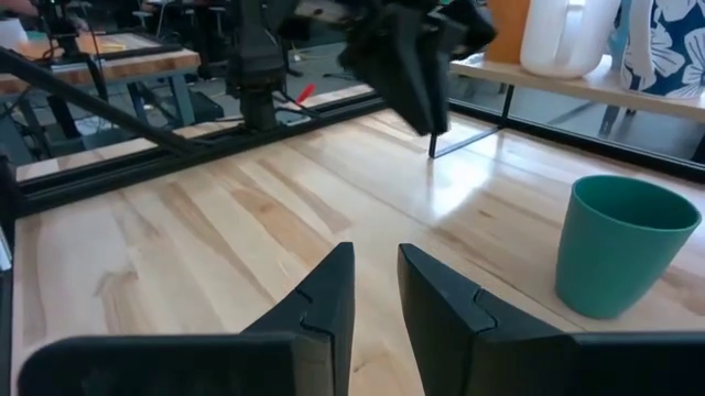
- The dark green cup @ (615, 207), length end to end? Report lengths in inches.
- 4.4 in
